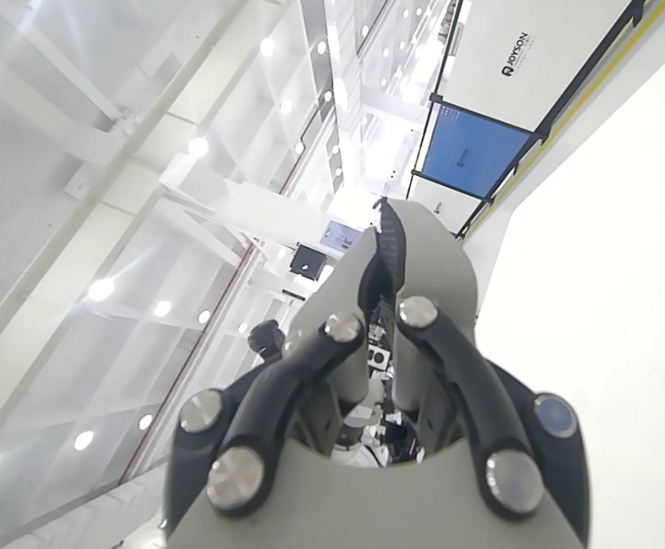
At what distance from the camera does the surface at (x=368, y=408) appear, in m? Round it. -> From the viewpoint of this photo, the surface at (x=368, y=408) is 0.5 metres away.
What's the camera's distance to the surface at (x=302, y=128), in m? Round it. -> From the lens, the surface at (x=302, y=128) is about 7.9 metres away.
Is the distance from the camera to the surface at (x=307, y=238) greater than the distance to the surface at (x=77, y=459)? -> Nope.
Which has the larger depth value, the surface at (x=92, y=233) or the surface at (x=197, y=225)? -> Between the surface at (x=92, y=233) and the surface at (x=197, y=225), the more distant from the lens is the surface at (x=197, y=225).
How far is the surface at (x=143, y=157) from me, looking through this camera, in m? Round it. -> The camera is separated from the surface at (x=143, y=157) by 5.7 metres.
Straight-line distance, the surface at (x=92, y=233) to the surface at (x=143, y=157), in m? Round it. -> Straight-line distance, the surface at (x=92, y=233) to the surface at (x=143, y=157): 1.3 metres.
